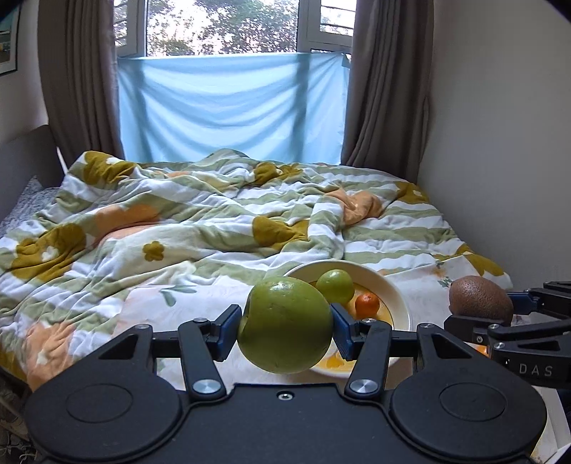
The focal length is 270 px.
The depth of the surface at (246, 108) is 50.8 in.
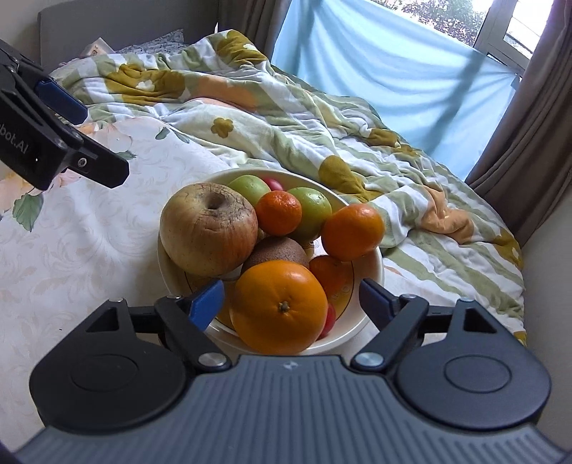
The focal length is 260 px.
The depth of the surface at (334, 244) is 8.8 in.
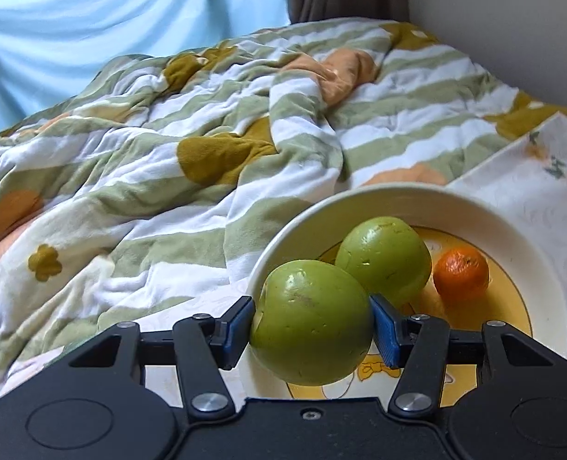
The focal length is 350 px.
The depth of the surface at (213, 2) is 41.7 in.
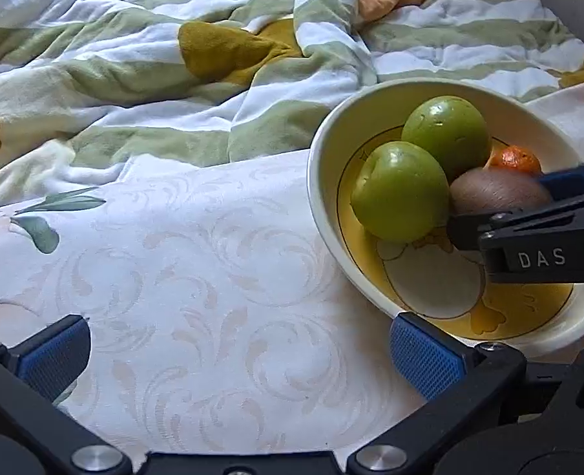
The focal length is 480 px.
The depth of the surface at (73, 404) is 8.0 in.
